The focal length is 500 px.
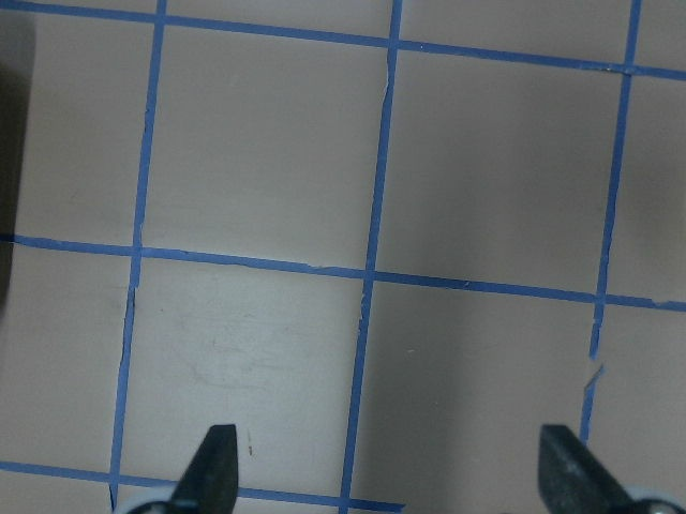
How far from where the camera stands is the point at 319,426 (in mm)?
518

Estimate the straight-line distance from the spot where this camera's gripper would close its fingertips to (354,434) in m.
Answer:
0.379

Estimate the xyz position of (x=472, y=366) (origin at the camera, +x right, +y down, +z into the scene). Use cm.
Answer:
(13.1, 11.2, 51.7)

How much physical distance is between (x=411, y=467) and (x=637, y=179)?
0.381m

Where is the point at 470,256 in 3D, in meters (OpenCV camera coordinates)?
(0.129, -0.003, 0.515)

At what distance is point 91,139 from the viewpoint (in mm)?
511

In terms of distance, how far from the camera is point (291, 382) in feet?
1.695

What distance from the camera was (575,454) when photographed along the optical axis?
4.91 inches

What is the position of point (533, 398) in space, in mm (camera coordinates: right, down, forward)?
(195, 146, 518)

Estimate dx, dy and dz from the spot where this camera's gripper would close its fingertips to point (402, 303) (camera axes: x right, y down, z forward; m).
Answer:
(0.046, -0.011, 0.355)

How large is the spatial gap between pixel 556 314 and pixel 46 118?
0.564 metres

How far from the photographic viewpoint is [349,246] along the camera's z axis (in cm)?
51.4

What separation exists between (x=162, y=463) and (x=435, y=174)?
41.3cm

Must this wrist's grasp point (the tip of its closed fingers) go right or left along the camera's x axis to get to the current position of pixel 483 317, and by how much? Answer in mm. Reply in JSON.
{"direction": "right", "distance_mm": 131}

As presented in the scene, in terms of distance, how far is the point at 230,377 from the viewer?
0.516 m

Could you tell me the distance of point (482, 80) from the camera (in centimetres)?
51.2

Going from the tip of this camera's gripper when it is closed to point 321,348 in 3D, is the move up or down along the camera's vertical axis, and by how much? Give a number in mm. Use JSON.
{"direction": "down", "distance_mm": 36}

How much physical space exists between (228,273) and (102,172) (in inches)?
6.54

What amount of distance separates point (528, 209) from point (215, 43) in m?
0.365

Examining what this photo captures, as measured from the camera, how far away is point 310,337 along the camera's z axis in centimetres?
51.6

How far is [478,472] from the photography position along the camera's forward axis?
520mm

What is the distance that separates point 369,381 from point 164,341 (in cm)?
21.6
